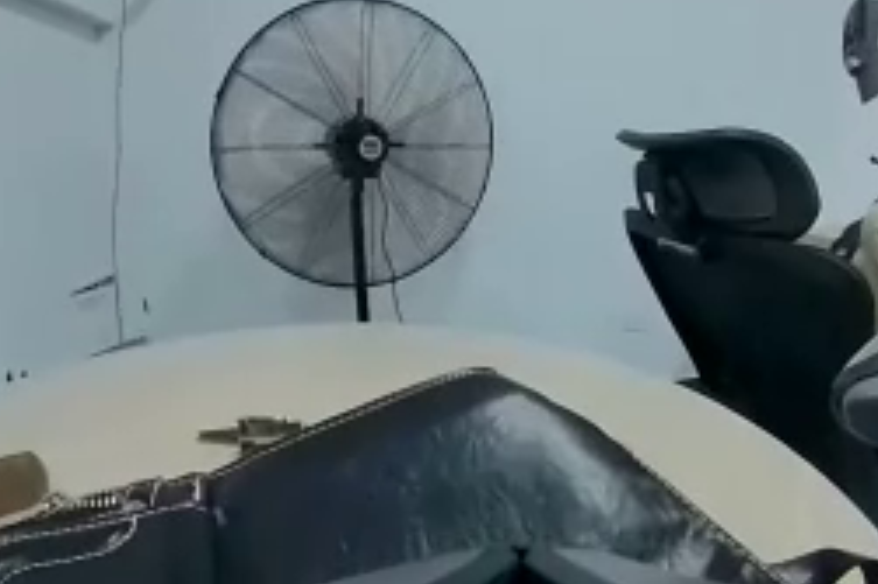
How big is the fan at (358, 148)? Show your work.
True span ≈ 74.3 cm
Edge pixels: (251, 41), (454, 244)
Apparent span = sqrt((454 - 251)^2 + (244 - 41)^2) = 287 px
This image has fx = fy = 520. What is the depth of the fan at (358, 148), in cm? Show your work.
Depth = focal length * true span / apparent span = 520 * 74.3 / 287 = 134.6 cm
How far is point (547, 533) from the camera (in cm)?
16.7
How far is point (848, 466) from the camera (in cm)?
70.5
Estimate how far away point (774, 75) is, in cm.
182.7
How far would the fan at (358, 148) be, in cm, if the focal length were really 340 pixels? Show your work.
Depth = focal length * true span / apparent span = 340 * 74.3 / 287 = 88.0 cm
